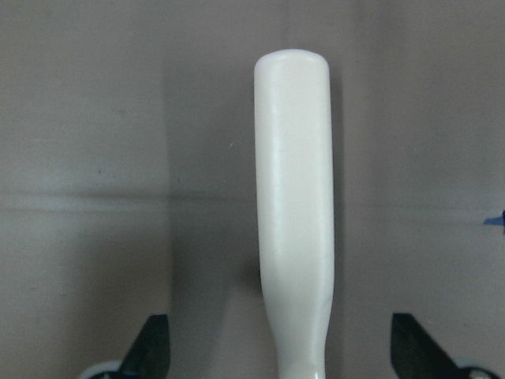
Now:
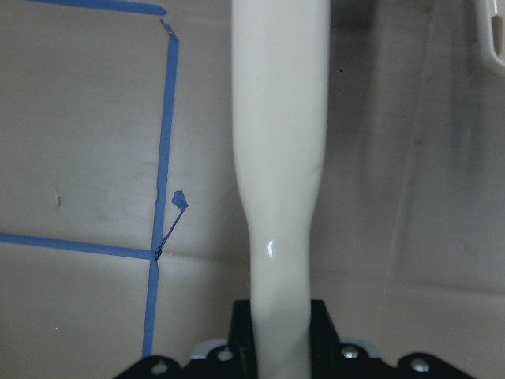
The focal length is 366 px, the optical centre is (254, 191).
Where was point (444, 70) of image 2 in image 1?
out of view
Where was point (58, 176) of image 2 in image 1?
out of view
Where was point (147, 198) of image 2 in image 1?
out of view
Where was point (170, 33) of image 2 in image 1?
out of view
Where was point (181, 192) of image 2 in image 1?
out of view
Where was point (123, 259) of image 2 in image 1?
out of view
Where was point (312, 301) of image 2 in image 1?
on the gripper
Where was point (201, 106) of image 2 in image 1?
out of view
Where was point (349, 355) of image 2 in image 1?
on the gripper
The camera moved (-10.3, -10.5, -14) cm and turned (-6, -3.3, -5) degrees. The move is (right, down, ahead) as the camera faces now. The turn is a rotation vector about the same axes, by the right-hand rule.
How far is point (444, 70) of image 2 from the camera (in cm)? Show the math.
Same point in image 1: out of view, so can't triangulate
Depth: about 34.7 cm
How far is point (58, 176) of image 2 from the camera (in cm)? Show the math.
Same point in image 1: out of view, so can't triangulate
Depth: about 36.6 cm
